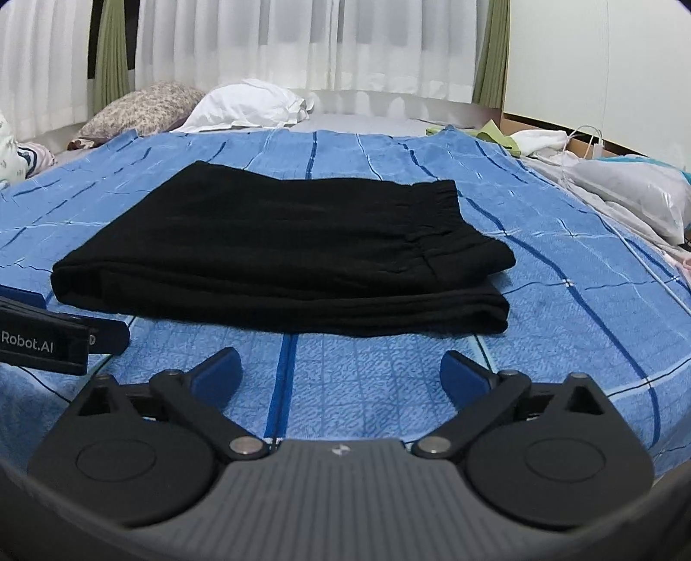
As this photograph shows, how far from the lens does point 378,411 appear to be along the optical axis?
5.38 inches

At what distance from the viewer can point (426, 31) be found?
132.0cm

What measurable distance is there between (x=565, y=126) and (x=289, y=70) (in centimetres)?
135.7

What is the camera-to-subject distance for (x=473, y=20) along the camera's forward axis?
1.243m

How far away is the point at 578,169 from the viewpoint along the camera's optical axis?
0.555m

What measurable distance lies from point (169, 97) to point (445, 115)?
1444mm

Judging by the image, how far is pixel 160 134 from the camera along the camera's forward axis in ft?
2.777

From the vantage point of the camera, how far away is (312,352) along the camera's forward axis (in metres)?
0.168

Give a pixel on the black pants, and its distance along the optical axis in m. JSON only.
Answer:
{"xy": [281, 255], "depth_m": 0.198}

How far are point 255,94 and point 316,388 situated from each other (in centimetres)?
122.8

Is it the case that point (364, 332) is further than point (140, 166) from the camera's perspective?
No

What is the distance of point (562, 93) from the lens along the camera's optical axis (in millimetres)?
861

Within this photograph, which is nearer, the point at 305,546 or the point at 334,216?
the point at 305,546

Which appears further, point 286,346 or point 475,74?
point 475,74

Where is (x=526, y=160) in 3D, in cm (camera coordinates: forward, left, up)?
(77.8, -53.5, 32.2)

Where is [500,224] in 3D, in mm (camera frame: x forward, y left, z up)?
(321, -175, 52)

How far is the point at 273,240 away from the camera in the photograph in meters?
0.235

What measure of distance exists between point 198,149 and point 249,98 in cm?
56.9

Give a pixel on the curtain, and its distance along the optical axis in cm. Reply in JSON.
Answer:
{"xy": [281, 43], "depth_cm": 137.6}
